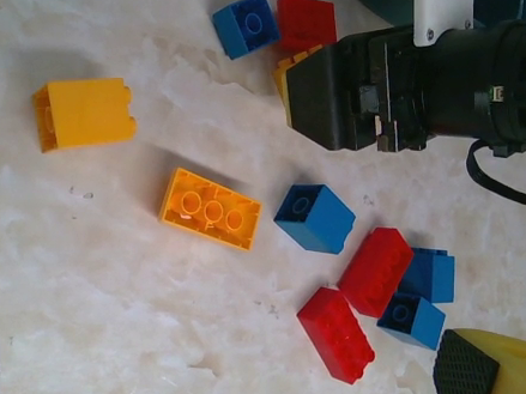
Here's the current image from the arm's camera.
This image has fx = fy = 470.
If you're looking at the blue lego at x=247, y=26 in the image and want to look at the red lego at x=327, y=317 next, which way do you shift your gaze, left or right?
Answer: right
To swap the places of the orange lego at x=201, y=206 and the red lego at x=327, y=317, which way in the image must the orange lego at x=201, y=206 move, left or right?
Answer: right
